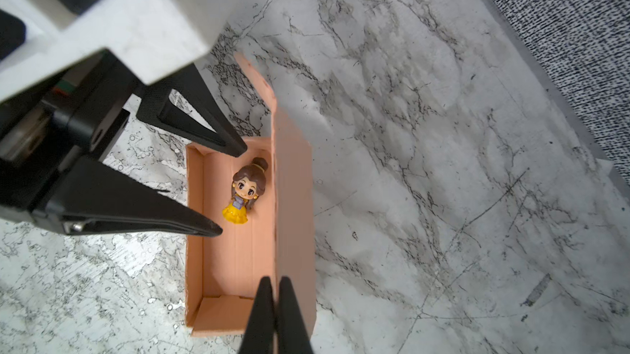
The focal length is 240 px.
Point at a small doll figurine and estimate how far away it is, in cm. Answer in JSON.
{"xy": [248, 188], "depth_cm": 21.9}
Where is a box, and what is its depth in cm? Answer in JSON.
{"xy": [257, 248], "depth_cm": 24.1}
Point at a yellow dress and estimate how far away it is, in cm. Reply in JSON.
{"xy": [236, 215], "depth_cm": 22.5}
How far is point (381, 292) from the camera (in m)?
0.254
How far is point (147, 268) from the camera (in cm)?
24.3
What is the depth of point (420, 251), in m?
0.259
